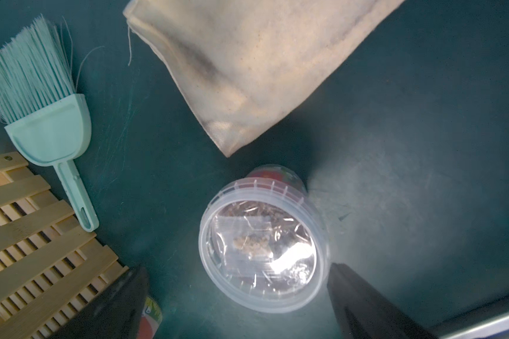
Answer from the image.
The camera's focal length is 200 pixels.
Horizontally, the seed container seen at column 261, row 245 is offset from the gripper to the right.
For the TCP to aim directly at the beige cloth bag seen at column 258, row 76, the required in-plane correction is 1.4 centimetres to the right and 7.9 centimetres up.
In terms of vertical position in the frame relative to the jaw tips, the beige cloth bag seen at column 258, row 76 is further up.
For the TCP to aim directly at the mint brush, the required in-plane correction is 20.2 centimetres to the left and 3.3 centimetres up.
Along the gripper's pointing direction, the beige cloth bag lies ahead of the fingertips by 8.2 centimetres.
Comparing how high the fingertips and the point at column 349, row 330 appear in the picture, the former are higher.
